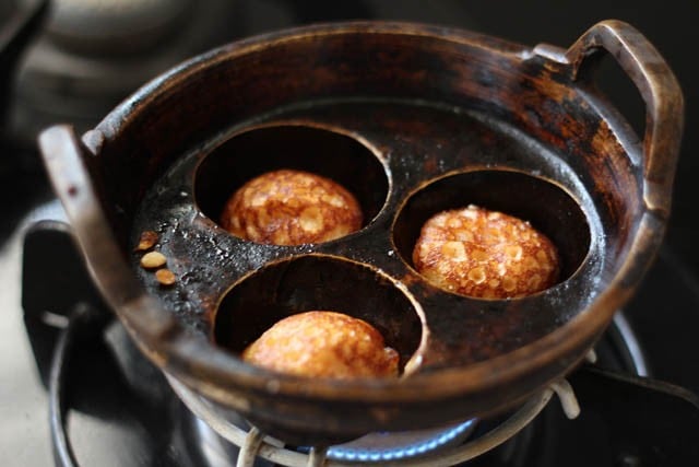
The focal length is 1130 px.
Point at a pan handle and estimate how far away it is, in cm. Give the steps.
Pixel: (650, 92)
Endpoints: (608, 20), (667, 214)
Apparent size = sqrt((667 - 608)**2 + (214 - 20)**2) = 203 px
Actual size ~ 5.4 cm
Depth = focal length * actual size / apparent size = 1130 * 5.4 / 203 = 30.1 cm
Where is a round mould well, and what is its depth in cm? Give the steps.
Pixel: (318, 294)
Endpoints: (222, 299), (418, 305)
Apparent size = sqrt((418 - 222)**2 + (305 - 299)**2) = 196 px
Actual size ~ 5.8 cm
Depth = focal length * actual size / apparent size = 1130 * 5.8 / 196 = 33.4 cm
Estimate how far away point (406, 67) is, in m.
0.376
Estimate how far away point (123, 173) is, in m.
0.330
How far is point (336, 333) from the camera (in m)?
0.305
